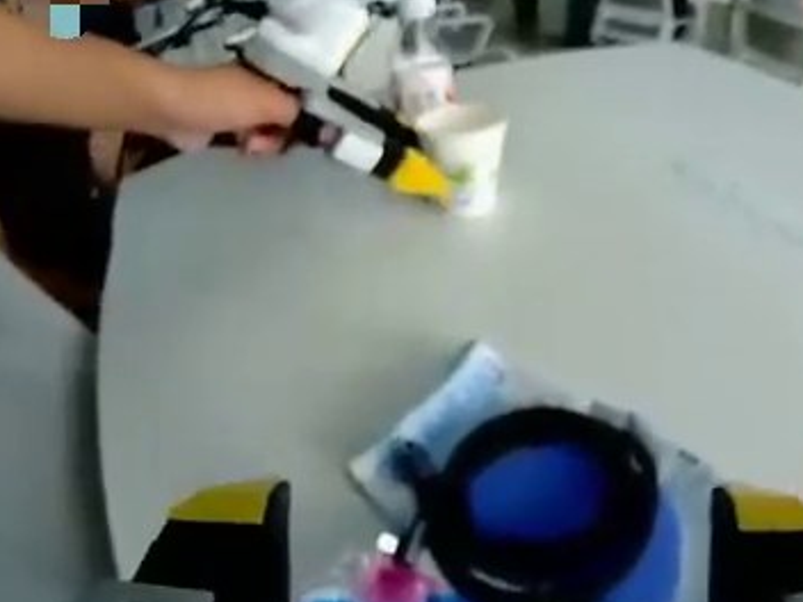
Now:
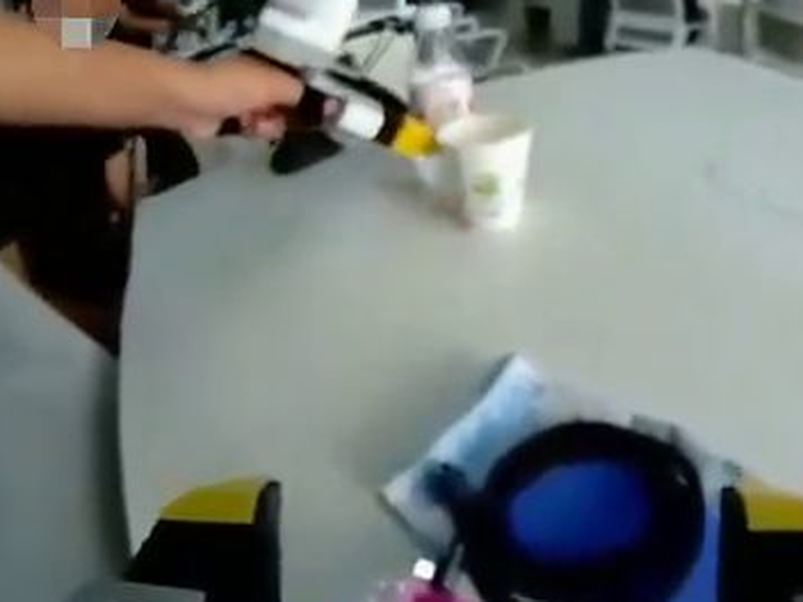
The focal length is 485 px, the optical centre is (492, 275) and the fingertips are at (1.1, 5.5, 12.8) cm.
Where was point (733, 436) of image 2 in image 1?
[690, 427]
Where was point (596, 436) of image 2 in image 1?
[556, 421]
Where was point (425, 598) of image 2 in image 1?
[389, 572]
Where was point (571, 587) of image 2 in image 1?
[527, 565]
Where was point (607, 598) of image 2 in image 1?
[561, 577]
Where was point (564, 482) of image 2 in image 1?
[524, 464]
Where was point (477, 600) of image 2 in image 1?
[438, 575]
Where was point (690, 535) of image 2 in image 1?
[643, 520]
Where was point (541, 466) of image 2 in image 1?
[502, 448]
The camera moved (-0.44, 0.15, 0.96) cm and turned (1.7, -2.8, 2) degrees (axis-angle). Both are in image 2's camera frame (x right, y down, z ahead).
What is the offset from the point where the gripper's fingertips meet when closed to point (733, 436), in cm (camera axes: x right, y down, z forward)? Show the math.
In image 1: (690, 427)
Lens distortion: too large to triangulate
Estimated depth ~ 22.8 cm
Right of the camera ~ 13.0 cm
Down from the camera ~ 8.7 cm
From the fingertips = (right, down, depth) - fingertips = (13.0, 8.7, 22.8) - (1.1, 5.5, 12.8) = (11.9, 3.2, 10.0) cm
Is that point where the fingertips would close? no
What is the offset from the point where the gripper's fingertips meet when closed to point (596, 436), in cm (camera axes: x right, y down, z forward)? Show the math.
In image 1: (556, 421)
Lens distortion: too large to triangulate
Estimated depth ~ 22.5 cm
Right of the camera ~ 5.1 cm
Down from the camera ~ 7.9 cm
From the fingertips = (right, down, depth) - fingertips = (5.1, 7.9, 22.5) - (1.1, 5.5, 12.8) = (4.0, 2.4, 9.7) cm
Is that point where the fingertips would close? no
